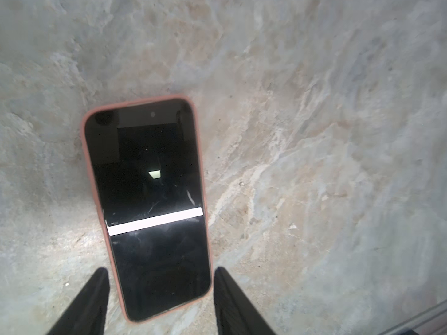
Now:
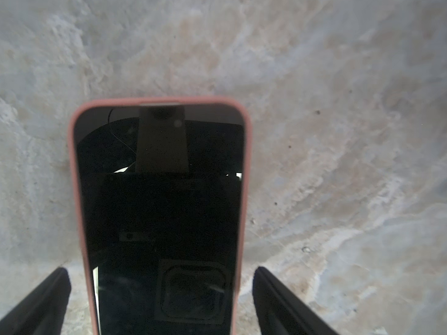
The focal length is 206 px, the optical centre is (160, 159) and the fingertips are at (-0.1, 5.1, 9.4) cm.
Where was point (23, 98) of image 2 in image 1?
[36, 114]
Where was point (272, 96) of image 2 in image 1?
[204, 90]
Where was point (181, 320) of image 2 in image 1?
[174, 252]
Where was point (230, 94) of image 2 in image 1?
[180, 92]
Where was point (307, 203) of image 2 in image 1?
[236, 153]
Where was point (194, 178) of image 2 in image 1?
[167, 150]
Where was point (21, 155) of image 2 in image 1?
[38, 157]
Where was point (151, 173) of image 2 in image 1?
[141, 150]
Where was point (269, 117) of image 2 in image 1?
[205, 103]
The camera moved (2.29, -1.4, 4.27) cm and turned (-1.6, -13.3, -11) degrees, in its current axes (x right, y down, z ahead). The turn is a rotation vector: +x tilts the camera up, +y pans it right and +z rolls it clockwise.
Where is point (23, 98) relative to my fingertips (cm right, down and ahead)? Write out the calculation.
Same point in image 1: (36, 114)
Lens distortion: small
Corrected for the turn = (36, 114) rotated by (1.6, 13.3, 11) degrees = (103, 96)
Shift in x = 103 - 23 = 80 px
Pixels from centre = 103 - 160 = -57 px
Depth = (focal length * move right - pixels from centre * move ahead) / shift = (206 * 2.29 - (-57) * 4.27) / 80 = (471.74 - (-243.39)) / 80 = 715.13 / 80 = 8.9 cm
Right of the camera ≈ -6.0 cm
Down from the camera ≈ -2.5 cm
From the fingertips = (right, down, depth) - fingertips = (-6.0, -2.5, 8.9) - (-0.1, 5.1, 9.4) = (-5.9, -7.6, -0.5) cm
Would the fingertips close on that exact spot? no
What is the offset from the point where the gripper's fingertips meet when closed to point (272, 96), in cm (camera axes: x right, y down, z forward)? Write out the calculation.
Same point in image 1: (204, 90)
Lens distortion: small
Corrected for the turn = (204, 90) rotated by (1.6, 13.3, 11) degrees = (273, 93)
Shift in y = 93 - 96 = -3 px, too small to triangulate
Depth ≈ 9.1 cm
Right of the camera ≈ 4.9 cm
Down from the camera ≈ -2.6 cm
From the fingertips = (right, down, depth) - fingertips = (4.9, -2.6, 9.1) - (-0.1, 5.1, 9.4) = (5.0, -7.7, -0.3) cm
Would the fingertips close on that exact spot? no
